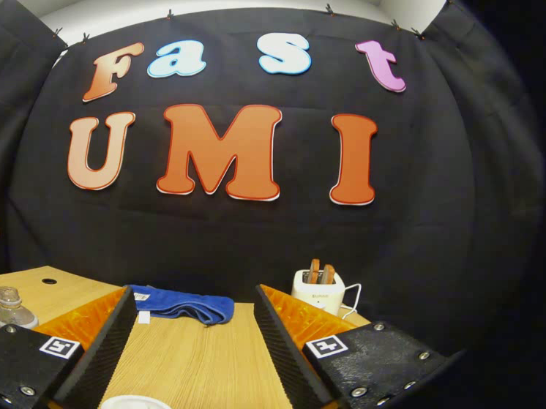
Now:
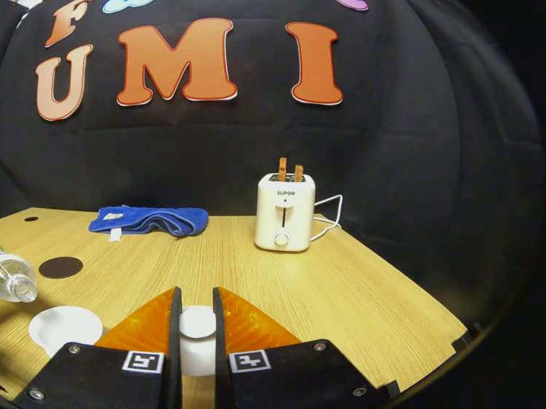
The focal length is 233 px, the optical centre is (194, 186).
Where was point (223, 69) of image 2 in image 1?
[268, 168]
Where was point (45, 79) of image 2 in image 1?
[80, 140]
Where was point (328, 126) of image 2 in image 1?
[358, 224]
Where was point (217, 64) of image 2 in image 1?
[262, 161]
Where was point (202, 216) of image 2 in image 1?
[229, 304]
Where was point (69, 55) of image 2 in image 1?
[108, 119]
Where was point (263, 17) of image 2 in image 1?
[311, 107]
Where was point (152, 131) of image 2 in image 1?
[190, 219]
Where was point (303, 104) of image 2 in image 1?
[338, 205]
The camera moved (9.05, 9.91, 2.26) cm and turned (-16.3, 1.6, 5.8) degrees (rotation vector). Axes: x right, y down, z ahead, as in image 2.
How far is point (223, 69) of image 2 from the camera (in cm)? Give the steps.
Same point in image 1: (268, 168)
Lens distortion: too large to triangulate
Depth by eye ~ 54.6 cm
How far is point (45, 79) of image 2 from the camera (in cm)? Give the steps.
Same point in image 1: (80, 140)
Lens distortion: too large to triangulate
Depth by eye ~ 64.5 cm
